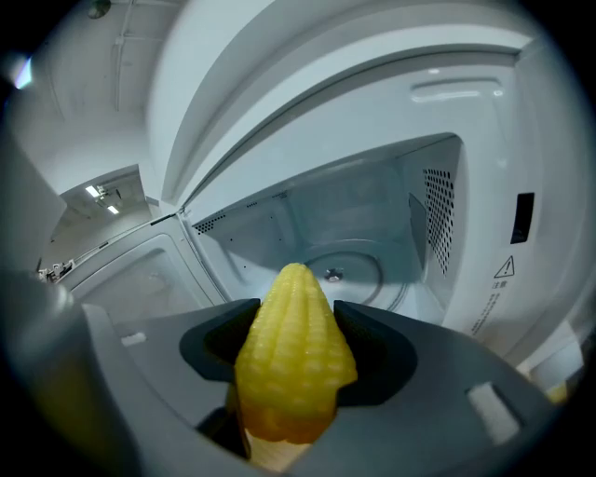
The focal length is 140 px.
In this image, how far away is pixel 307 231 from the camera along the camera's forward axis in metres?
0.405

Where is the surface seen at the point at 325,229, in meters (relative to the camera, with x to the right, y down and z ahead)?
(0.075, -0.017, 0.374)

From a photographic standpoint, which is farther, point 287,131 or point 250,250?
point 250,250

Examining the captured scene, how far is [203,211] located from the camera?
0.142 meters

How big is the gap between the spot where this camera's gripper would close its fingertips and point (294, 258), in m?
0.261

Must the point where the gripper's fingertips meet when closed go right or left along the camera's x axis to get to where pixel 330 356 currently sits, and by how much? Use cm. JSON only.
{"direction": "right", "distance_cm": 2.2}

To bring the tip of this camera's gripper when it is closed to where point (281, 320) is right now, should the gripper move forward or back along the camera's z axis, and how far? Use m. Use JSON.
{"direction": "back", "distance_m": 0.037}

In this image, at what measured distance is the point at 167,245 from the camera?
16.5cm

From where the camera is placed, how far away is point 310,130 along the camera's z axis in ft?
0.176

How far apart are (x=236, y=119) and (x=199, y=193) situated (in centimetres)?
63.2

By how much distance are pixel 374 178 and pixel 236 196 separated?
27.4 centimetres

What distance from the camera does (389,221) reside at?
276 mm

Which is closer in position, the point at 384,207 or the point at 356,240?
the point at 384,207

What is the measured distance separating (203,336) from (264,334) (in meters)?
0.031

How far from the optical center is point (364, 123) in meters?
0.042

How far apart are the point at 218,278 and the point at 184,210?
0.411 feet

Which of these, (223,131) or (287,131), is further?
(223,131)

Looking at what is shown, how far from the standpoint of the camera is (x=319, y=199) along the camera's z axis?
0.346m

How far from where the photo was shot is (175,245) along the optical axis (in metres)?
0.175

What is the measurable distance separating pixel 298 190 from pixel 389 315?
35.0cm

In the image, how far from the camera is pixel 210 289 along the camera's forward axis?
0.696ft

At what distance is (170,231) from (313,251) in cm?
31.2

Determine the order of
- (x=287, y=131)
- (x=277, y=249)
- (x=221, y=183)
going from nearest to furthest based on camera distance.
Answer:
(x=287, y=131)
(x=221, y=183)
(x=277, y=249)

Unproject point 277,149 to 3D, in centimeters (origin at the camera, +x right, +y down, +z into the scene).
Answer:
(-1.1, -4.5, 6.6)

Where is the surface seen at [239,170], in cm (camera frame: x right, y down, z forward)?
(-3.9, -4.4, 8.6)

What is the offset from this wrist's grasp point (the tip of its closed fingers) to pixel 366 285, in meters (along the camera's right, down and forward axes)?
(0.121, 0.030, 0.106)

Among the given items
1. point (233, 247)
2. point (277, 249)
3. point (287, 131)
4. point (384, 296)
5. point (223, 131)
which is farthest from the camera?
point (223, 131)
